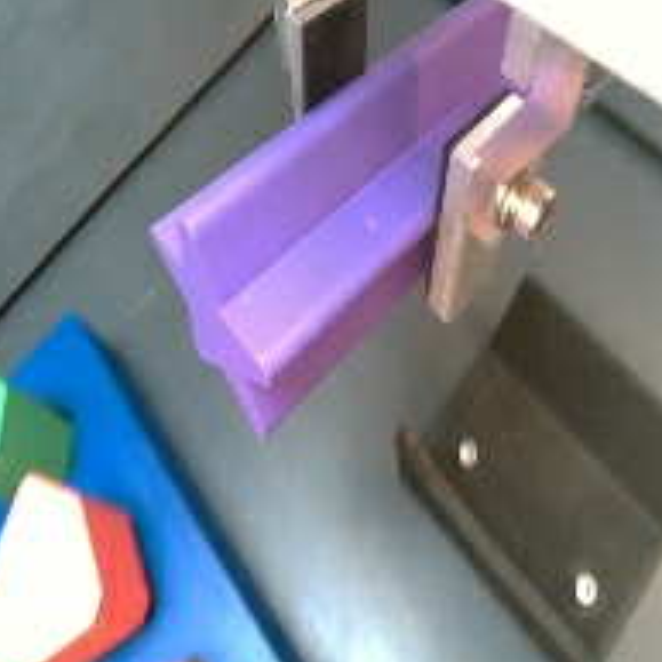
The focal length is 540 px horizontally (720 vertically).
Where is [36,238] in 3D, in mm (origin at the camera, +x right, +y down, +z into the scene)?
(-198, -47, 366)

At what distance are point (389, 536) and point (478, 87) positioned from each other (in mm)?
196

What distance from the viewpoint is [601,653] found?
25.5 cm

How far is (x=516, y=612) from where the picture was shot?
0.25 m

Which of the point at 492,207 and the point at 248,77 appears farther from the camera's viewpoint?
the point at 248,77

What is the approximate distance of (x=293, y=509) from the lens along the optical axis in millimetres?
306

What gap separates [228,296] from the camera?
0.379 ft

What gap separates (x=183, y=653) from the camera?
0.803ft

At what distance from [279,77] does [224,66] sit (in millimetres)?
44

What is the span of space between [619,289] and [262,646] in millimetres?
249

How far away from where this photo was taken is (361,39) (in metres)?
0.15

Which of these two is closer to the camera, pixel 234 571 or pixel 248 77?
pixel 234 571

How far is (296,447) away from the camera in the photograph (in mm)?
315

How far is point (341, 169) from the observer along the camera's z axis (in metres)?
0.13

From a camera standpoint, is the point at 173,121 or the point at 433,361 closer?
the point at 433,361

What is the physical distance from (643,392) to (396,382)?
0.427 ft

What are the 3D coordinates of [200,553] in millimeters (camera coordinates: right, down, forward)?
(-61, 79, 257)

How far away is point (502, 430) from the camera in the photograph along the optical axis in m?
0.29

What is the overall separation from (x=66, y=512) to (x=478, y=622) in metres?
0.20

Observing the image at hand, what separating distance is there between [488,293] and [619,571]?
134 mm

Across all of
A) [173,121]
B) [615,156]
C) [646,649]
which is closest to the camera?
[646,649]

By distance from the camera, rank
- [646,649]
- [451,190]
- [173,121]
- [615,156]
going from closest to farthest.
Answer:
[451,190]
[646,649]
[615,156]
[173,121]

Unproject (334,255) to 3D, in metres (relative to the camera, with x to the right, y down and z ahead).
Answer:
(0.001, -0.013, 0.123)
